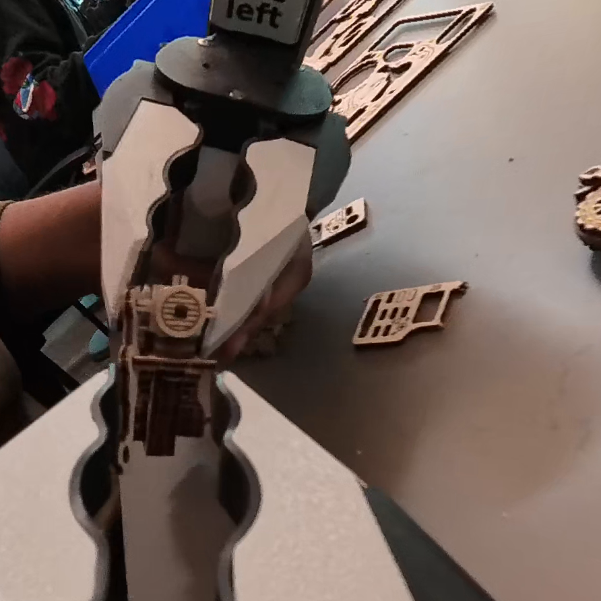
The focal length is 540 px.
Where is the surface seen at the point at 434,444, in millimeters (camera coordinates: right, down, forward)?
(41, 49, 186)

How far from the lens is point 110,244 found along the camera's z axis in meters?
0.166

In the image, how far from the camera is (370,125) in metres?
0.381

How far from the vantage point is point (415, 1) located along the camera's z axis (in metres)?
0.493

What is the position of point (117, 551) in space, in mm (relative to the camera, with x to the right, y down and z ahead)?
(-84, 116, 223)

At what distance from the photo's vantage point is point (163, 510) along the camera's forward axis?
8.73 inches

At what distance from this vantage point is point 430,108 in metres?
0.356

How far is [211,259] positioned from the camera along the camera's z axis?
0.833ft

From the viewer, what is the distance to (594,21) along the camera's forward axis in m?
0.328

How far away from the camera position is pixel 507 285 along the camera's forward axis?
226 mm

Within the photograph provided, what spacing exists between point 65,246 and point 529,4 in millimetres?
305

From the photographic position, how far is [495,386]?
0.193 m

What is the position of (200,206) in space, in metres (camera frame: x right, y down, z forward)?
(-0.046, -0.038, 0.246)
